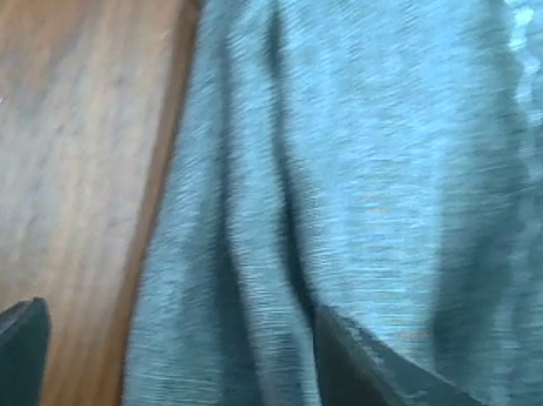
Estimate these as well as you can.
From the camera's viewpoint, the farther of the spot at (398, 5) and the spot at (90, 143) is the spot at (398, 5).
Seen from the camera, the spot at (164, 168) lies at a depth of 7.7 inches.
In camera coordinates, the spot at (437, 320) has a depth of 8.3 inches.
